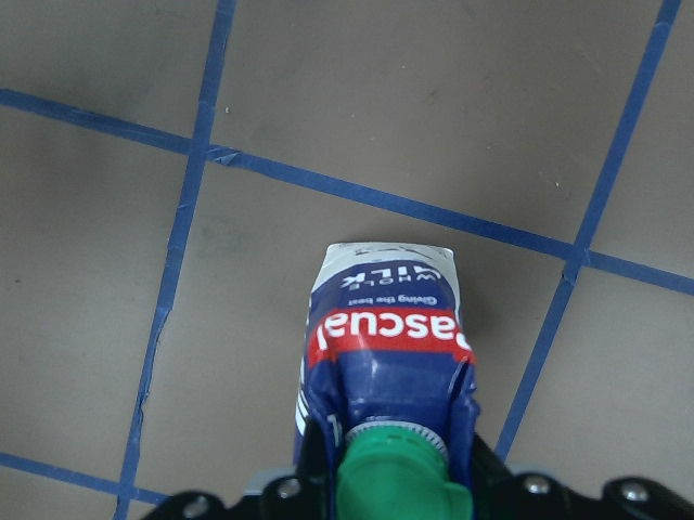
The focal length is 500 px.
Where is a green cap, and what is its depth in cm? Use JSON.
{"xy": [392, 471], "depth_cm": 12.5}
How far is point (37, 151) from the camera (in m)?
0.292
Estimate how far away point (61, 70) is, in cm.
28.2
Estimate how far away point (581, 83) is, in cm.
28.0
